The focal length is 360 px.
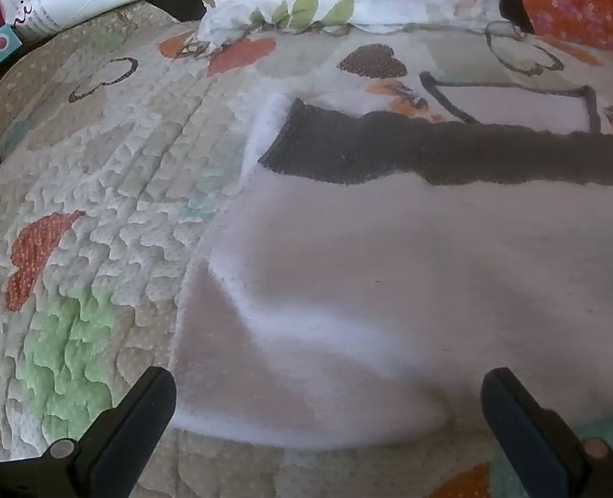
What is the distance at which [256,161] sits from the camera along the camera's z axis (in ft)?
0.741

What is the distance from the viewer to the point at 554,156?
0.201 m

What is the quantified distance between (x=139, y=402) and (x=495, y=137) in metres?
0.253

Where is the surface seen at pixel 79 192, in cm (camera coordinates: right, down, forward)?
(-19.3, -4.9, 26.2)

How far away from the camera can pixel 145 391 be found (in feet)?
0.290

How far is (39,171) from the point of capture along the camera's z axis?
0.291 meters

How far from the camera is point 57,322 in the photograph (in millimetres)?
182

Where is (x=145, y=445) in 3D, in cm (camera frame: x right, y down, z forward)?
(-4.4, 5.2, 8.0)

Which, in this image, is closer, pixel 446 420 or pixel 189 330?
pixel 446 420

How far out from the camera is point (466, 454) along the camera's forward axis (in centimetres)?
12.3

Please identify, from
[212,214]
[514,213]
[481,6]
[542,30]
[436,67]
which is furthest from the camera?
[542,30]

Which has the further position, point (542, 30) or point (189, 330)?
point (542, 30)

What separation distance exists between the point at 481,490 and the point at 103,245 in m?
0.258

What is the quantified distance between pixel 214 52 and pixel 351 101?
22.0 centimetres

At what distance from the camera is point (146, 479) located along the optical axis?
0.131 m

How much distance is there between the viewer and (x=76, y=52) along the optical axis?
45.6 centimetres

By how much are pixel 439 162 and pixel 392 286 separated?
9.8cm

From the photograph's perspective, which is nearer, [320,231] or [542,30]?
[320,231]

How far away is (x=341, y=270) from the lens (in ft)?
0.548

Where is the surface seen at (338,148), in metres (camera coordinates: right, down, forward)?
(0.021, -0.066, 0.231)

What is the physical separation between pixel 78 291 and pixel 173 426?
0.120 metres

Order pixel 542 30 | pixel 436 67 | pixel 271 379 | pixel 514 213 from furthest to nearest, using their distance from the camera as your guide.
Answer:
1. pixel 542 30
2. pixel 436 67
3. pixel 514 213
4. pixel 271 379

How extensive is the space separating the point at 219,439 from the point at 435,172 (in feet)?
0.602
